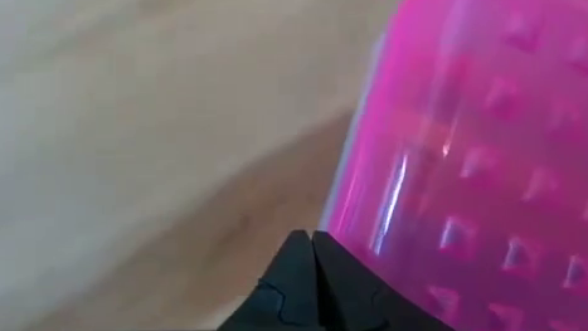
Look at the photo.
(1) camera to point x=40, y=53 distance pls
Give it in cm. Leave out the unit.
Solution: 13.6
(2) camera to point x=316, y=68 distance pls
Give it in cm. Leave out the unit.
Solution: 15.0
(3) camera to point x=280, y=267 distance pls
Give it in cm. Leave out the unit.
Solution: 8.1
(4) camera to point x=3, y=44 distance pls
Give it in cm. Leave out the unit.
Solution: 13.4
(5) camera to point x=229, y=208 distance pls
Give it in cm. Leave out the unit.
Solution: 14.6
